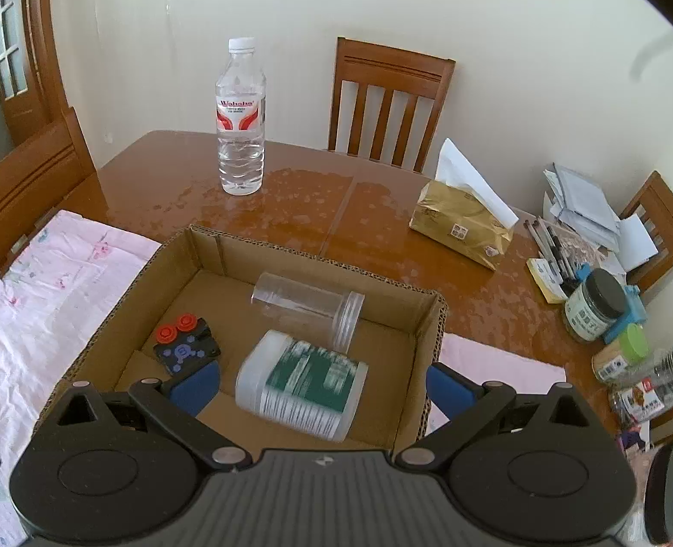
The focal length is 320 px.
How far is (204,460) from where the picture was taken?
0.051 metres

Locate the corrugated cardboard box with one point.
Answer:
(425, 338)

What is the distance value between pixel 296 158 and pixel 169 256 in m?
0.308

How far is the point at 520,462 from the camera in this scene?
47 millimetres

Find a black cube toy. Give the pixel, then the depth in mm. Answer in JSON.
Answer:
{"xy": [187, 344], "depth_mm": 229}

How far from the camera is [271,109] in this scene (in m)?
1.111

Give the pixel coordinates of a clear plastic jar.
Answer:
(307, 305)

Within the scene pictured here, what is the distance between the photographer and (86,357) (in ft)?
0.603

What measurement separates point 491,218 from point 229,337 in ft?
1.072

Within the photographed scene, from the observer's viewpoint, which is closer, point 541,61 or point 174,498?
point 174,498

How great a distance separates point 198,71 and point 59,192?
0.902 m

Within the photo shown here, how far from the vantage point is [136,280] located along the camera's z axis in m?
0.234

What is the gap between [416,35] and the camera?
2.612 feet

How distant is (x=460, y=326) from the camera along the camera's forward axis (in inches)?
12.83

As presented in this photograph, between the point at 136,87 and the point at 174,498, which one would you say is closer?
the point at 174,498

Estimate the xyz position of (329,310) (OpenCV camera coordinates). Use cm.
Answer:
(-0.6, 2.9, 25.2)

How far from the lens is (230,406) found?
228 millimetres

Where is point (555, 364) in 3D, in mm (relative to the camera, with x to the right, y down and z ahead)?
(261, 103, 303)

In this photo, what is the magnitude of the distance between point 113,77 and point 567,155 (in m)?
2.033

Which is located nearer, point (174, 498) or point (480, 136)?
point (174, 498)
